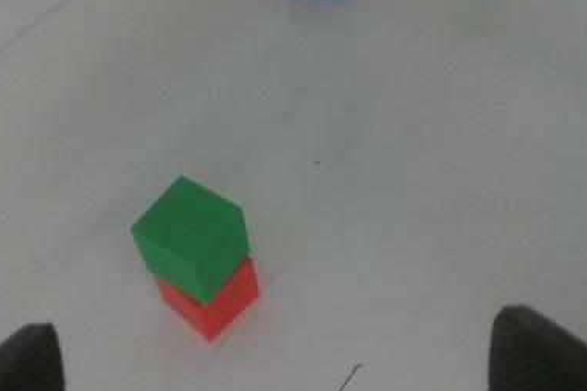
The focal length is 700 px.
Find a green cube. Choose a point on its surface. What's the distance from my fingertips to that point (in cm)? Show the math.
Where the fingertips would meet: at (280, 375), depth ≈ 11.9 cm
Green cube: at (190, 233), depth ≈ 42.0 cm
Forward = object depth - fingertip depth = 42.0 - 11.9 = 30.1 cm
Right of the fingertips ≈ -4.4 cm
Down from the fingertips ≈ -0.7 cm
Distance = √(forward² + right² + down²) = √(30.1² + (-4.4)² + (-0.7)²) = 30.4 cm
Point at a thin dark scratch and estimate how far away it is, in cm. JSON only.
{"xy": [359, 363], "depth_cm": 47.8}
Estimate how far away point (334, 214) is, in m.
0.564
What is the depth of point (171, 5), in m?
0.779
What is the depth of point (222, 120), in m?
0.664
